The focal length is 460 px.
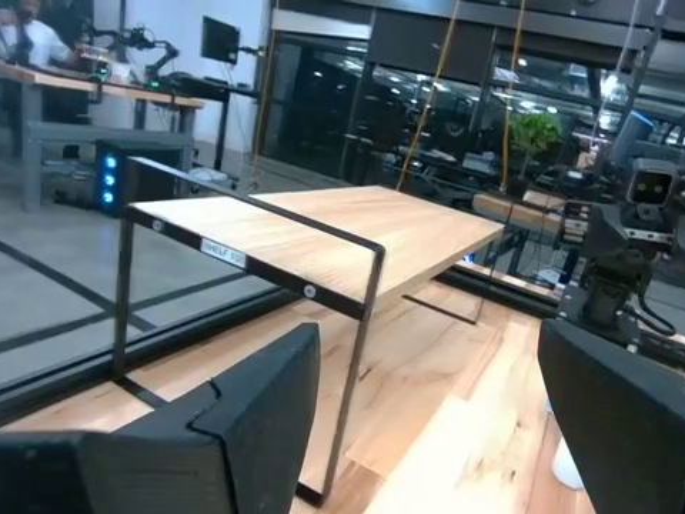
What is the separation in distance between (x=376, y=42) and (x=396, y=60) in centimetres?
24.1

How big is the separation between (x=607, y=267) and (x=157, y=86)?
3874 millimetres

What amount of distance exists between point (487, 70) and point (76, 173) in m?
3.31

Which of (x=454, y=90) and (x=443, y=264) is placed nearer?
(x=443, y=264)

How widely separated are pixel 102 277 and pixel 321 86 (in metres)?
2.65

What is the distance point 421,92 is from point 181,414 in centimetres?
424.1

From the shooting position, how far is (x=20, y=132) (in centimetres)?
334.5

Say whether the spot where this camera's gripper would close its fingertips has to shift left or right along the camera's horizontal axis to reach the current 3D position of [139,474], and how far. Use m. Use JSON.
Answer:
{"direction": "left", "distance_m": 0.039}

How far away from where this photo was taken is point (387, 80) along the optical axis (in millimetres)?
4077

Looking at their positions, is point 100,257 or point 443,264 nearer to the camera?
point 443,264

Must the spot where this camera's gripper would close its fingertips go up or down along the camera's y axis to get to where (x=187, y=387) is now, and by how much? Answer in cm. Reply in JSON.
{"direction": "down", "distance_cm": 8.9}

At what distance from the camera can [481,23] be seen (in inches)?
146.79

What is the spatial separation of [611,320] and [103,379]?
0.67 meters

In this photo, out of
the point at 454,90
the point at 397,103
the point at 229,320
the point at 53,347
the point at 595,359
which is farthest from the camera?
the point at 397,103

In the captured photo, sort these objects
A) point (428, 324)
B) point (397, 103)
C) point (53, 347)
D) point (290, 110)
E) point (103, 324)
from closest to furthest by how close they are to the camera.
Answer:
1. point (428, 324)
2. point (53, 347)
3. point (103, 324)
4. point (397, 103)
5. point (290, 110)

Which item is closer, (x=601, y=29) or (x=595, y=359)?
(x=595, y=359)

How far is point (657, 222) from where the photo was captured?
1.654ft

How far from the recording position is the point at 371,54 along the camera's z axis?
4.08m

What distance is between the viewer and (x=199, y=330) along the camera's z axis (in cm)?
47.0

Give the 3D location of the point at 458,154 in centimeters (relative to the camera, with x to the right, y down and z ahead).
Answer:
(99.2, -86.5, 385.7)

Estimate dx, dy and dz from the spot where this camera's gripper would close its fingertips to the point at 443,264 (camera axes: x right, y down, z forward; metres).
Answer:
(0.065, -0.014, 0.280)

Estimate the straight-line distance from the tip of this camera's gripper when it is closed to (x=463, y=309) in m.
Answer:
0.61

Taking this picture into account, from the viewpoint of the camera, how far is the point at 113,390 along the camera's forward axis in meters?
0.38

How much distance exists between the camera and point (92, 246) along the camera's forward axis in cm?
291.0

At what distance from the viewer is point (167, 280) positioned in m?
2.69

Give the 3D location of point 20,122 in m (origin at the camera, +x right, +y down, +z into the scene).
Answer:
(-2.158, -0.909, 3.325)

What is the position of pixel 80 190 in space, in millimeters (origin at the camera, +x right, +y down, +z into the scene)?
(-1906, -485, 3571)
